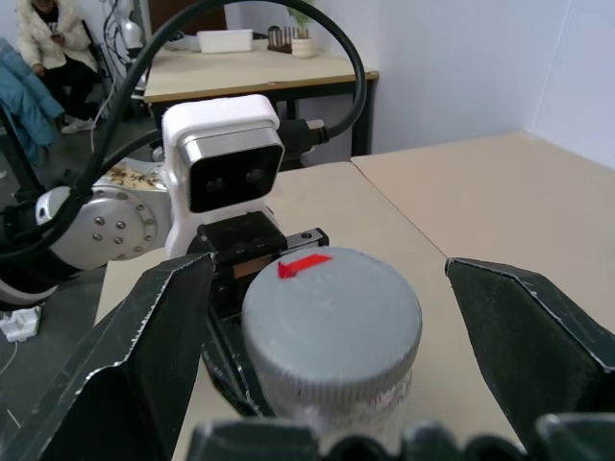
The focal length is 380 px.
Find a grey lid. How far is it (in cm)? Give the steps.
Pixel: (332, 333)
Edge pixels: (243, 325), (421, 325)
Apparent size = 421 - 243 = 178 px
Physical size ≈ 4.8 cm
Distance from the camera = focal length × physical size / apparent size = 380 × 4.8 / 178 = 10.2 cm
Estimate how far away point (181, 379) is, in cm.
7.5
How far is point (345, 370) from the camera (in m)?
0.089
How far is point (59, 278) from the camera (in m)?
0.258
